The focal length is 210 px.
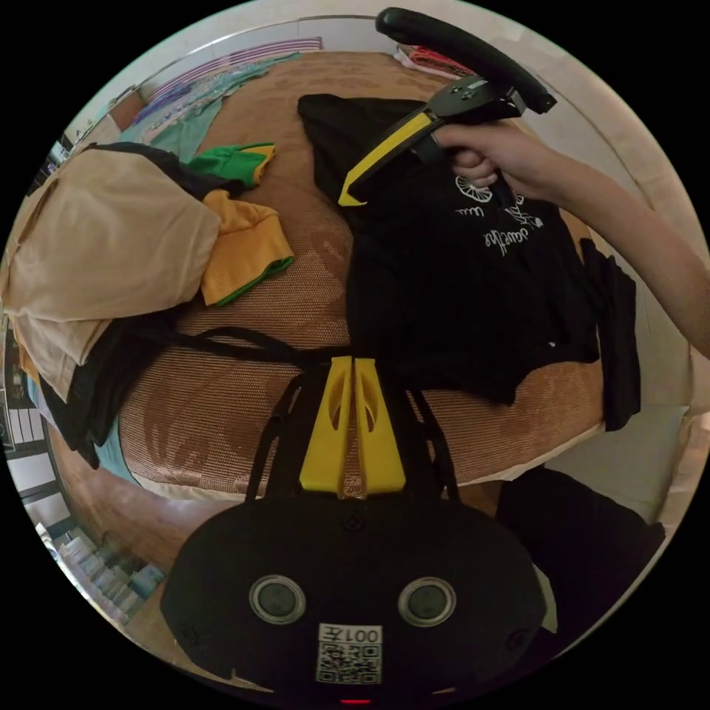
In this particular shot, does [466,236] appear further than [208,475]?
Yes

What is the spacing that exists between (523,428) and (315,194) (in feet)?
1.619

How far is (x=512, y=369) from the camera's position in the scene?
255 mm

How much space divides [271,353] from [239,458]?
0.430 ft

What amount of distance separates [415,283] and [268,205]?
26.5 cm

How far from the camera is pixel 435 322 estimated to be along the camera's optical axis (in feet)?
0.838

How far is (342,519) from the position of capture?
4.8 centimetres

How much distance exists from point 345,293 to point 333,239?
0.288ft

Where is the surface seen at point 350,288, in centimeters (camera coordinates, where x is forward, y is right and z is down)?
(24.5, -1.2, -8.9)

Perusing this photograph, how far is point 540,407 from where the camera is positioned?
10.23 inches

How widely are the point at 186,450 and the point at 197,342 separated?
138 mm

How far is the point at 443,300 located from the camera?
26.1 centimetres

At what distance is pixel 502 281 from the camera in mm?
280

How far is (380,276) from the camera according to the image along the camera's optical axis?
0.824 ft

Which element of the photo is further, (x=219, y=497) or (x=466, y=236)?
(x=466, y=236)

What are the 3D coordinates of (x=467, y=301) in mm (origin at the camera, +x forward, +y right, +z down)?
(267, 152, -87)

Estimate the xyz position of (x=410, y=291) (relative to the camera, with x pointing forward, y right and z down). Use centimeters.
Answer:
(25.3, 6.4, -9.0)

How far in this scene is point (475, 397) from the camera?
0.819 ft

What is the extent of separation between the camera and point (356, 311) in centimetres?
24.0

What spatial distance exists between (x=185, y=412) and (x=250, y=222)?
0.273 meters
